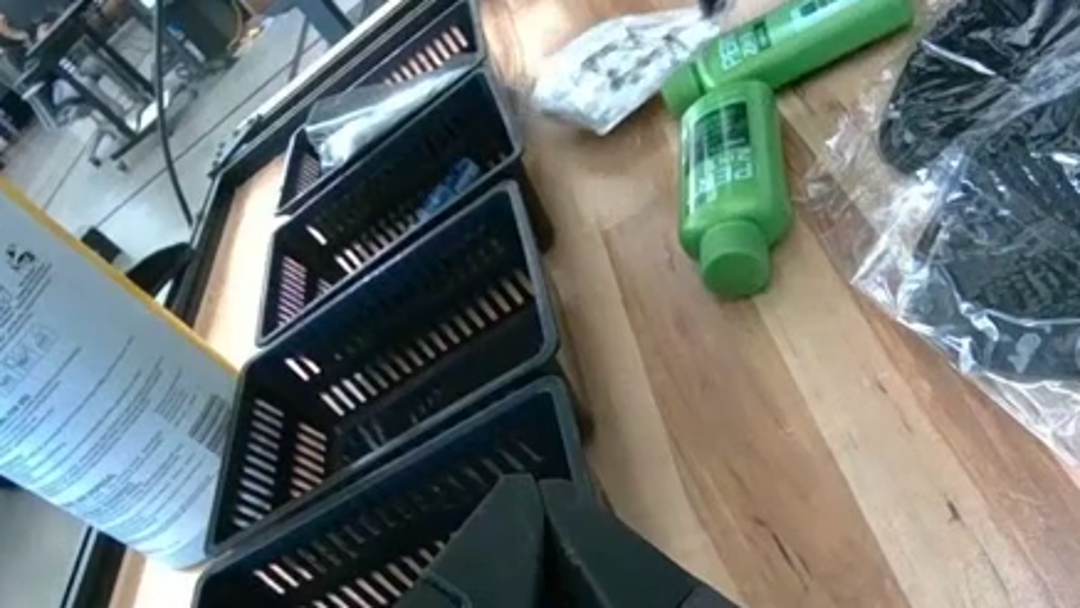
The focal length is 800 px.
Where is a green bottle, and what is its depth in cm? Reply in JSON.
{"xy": [853, 8], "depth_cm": 30.5}
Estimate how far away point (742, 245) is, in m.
0.269
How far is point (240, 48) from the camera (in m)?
5.446
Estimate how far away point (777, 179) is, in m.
0.284
